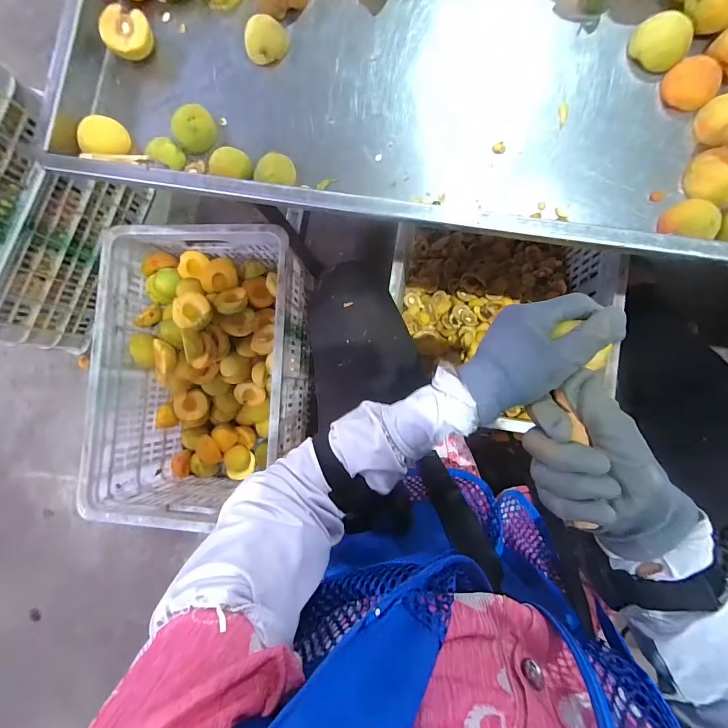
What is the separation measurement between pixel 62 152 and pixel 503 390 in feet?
2.107

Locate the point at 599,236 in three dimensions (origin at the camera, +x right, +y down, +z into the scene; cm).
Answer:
(26.0, -14.1, 39.4)

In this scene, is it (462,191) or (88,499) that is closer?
(462,191)

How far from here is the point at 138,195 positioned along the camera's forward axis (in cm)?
91.7

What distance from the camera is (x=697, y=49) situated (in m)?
0.439

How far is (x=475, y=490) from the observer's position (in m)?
0.376

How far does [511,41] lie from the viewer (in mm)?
469

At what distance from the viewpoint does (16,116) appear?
2.054ft

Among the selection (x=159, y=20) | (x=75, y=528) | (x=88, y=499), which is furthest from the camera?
(x=75, y=528)

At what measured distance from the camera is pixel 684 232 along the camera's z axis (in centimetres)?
40.2

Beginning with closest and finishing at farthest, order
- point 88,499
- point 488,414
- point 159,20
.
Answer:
point 488,414 < point 159,20 < point 88,499

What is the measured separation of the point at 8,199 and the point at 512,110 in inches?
34.74

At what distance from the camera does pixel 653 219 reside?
1.418 feet

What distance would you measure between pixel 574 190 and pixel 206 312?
0.622 m

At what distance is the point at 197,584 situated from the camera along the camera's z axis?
21.5 cm

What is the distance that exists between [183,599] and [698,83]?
2.338ft

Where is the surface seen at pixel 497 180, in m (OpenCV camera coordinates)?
(0.171, -0.236, 0.456)

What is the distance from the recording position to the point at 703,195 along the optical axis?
40.8 cm

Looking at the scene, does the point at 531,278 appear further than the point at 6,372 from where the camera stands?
No

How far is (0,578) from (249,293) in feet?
3.477

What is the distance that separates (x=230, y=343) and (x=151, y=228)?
0.246 meters

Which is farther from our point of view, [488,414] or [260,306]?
[260,306]

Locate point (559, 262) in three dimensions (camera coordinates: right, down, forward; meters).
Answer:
(0.394, -0.203, 0.715)
